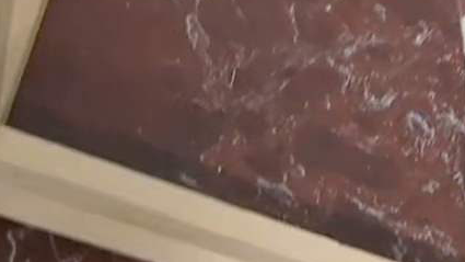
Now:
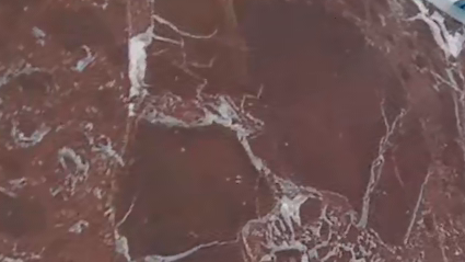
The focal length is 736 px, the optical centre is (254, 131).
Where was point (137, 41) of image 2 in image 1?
out of view
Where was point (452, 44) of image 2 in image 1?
out of view
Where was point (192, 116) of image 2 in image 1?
out of view
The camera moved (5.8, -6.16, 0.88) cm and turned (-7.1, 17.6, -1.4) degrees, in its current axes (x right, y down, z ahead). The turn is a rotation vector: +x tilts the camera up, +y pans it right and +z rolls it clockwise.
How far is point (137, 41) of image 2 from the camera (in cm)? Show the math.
Same point in image 1: out of view, so can't triangulate
Estimated depth ≈ 40.6 cm
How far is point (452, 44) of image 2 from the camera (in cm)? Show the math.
Same point in image 1: out of view, so can't triangulate
Estimated depth ≈ 60.7 cm
